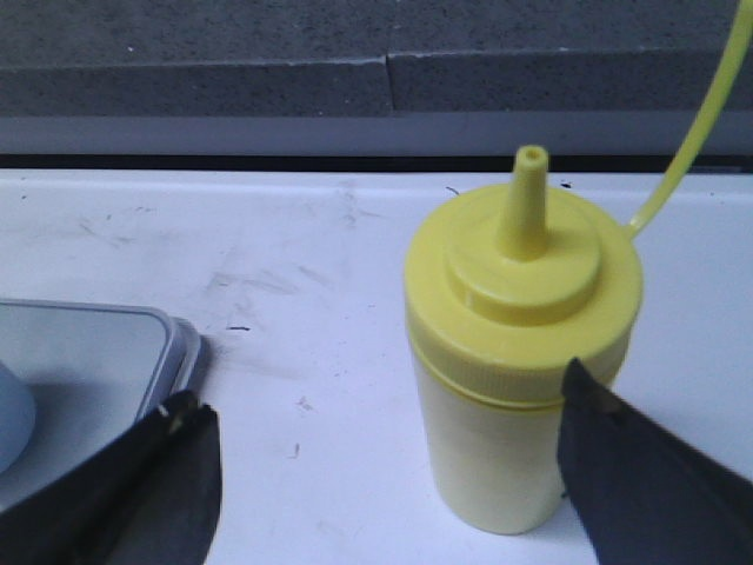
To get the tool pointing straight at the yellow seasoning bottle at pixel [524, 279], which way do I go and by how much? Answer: Correction is 0.03 m to the right and 0.02 m up.
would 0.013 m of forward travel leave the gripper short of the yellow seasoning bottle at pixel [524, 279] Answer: yes
